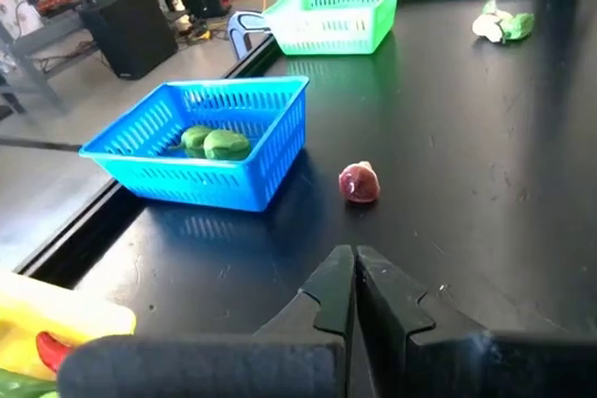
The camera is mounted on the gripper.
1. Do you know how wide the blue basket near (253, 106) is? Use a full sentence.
The blue basket near (253, 106) has a width of 0.166 meters.
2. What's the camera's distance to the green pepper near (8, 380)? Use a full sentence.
Measured from the camera, the green pepper near (8, 380) is 0.189 meters away.
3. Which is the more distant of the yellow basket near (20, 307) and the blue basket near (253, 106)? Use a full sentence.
Comparing how far the yellow basket near (20, 307) and the blue basket near (253, 106) are from the camera, the farther is the blue basket.
